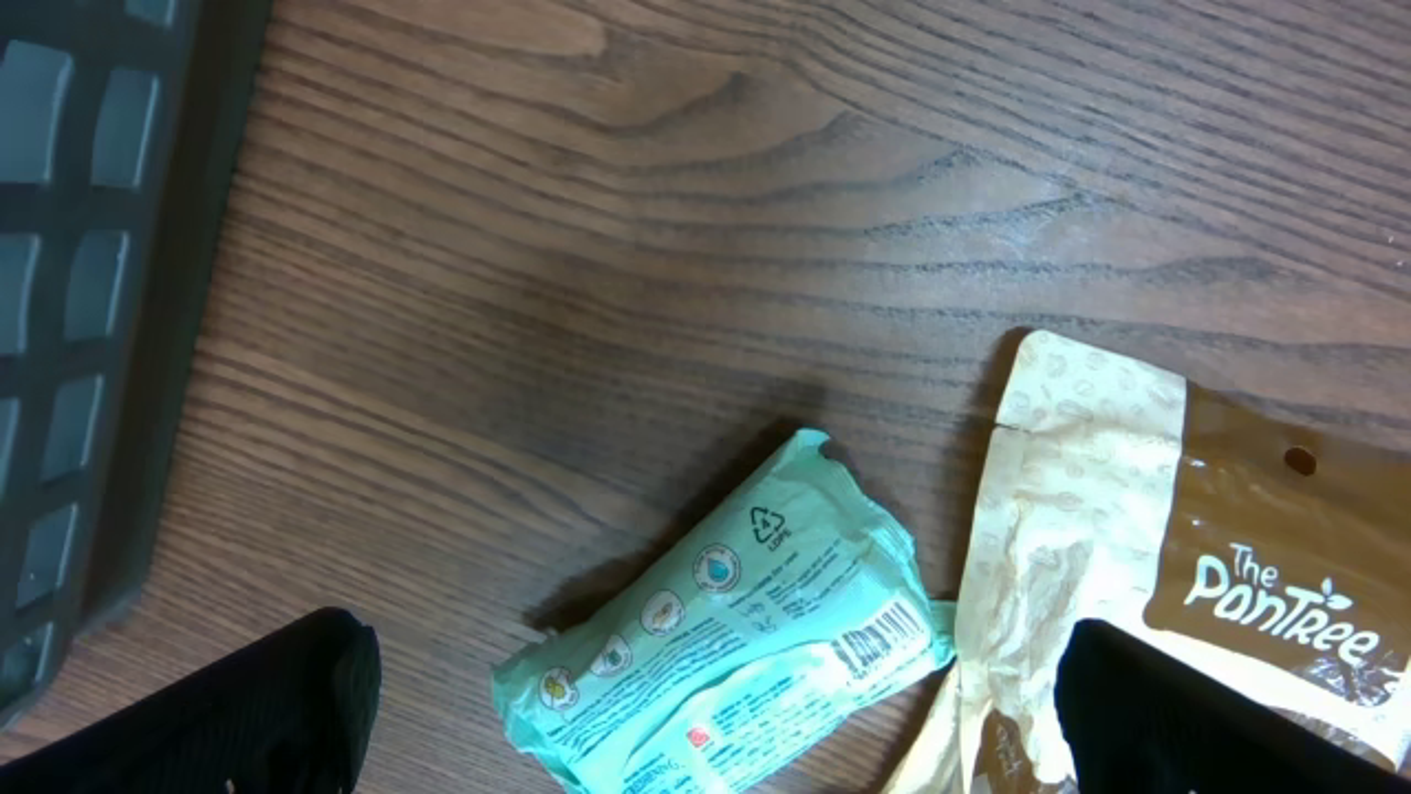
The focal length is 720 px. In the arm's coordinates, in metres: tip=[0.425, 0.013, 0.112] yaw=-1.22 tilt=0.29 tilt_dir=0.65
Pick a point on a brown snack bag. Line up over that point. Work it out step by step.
Brown snack bag: at (1193, 521)
Where the gripper would land: (741, 441)
Gap right in the image ≈ 0.112 m
Gap up in the image ≈ -0.009 m
Image right, in the arm's axes = (cos(yaw), sin(yaw)) = (cos(-1.22), sin(-1.22)) = (0.344, -0.939)
Image up, in the arm's axes = (-sin(yaw), cos(yaw)) = (0.939, 0.344)
Move = gap right * image right + gap up * image up = 0.112 * (0.344, -0.939) + (-0.009) * (0.939, 0.344) = (0.030, -0.108) m
Target = tip + move = (0.425, 0.013) + (0.030, -0.108) = (0.455, -0.095) m
Length of the move = sqrt(0.030^2 + (-0.108)^2) = 0.112 m
Lined up before moving (within 0.02 m)? 0.112 >= 0.02, so no
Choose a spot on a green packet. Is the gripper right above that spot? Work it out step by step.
Green packet: at (777, 625)
Where the gripper would land: (741, 441)
Gap right in the image ≈ 0.012 m
Gap up in the image ≈ -0.045 m
Image right, in the arm's axes = (cos(yaw), sin(yaw)) = (cos(-1.22), sin(-1.22)) = (0.344, -0.939)
Image up, in the arm's axes = (-sin(yaw), cos(yaw)) = (0.939, 0.344)
Move = gap right * image right + gap up * image up = 0.012 * (0.344, -0.939) + (-0.045) * (0.939, 0.344) = (-0.038, -0.027) m
Target = tip + move = (0.425, 0.013) + (-0.038, -0.027) = (0.387, -0.014) m
Length of the move = sqrt((-0.038)^2 + (-0.027)^2) = 0.047 m
Lined up (within 0.02 m)? 0.047 >= 0.02, so no
